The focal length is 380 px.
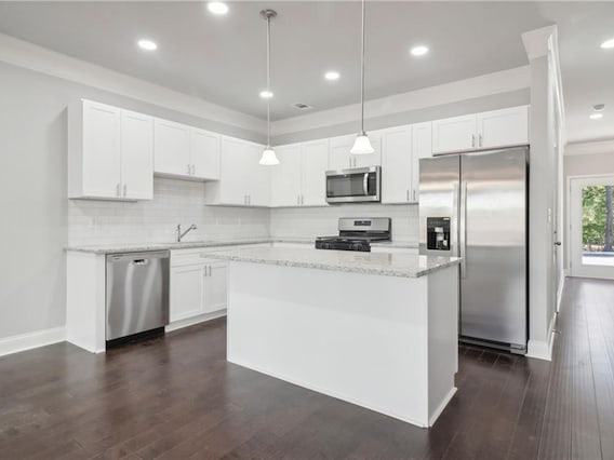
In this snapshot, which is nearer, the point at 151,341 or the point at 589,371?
the point at 589,371

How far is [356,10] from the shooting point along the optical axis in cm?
282

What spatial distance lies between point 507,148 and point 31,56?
14.5 ft

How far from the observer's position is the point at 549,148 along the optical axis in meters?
3.33

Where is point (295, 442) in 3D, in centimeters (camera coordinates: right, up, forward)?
(-6, -111, 198)

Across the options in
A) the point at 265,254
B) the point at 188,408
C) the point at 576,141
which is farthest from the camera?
the point at 576,141

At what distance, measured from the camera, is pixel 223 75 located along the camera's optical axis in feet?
13.3

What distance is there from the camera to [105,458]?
1856 millimetres

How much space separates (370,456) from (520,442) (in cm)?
82

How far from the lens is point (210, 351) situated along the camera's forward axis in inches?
134

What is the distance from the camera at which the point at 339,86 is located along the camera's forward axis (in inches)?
174

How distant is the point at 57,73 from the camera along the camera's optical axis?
3.64m

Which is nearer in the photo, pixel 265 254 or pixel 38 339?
pixel 265 254

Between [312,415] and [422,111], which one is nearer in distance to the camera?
[312,415]

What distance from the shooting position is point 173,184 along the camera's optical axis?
4663 mm

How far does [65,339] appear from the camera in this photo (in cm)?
369

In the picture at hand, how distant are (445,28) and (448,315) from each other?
230 centimetres

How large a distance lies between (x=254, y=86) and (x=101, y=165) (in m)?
1.88

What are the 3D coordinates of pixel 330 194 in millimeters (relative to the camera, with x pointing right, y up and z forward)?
(308, 465, 4997)

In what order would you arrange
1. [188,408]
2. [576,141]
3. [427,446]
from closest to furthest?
[427,446] → [188,408] → [576,141]

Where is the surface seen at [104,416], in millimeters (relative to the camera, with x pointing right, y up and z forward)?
(-1201, -1105, 2251)

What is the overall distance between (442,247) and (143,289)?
2.96 m

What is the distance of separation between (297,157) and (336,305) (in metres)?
3.31
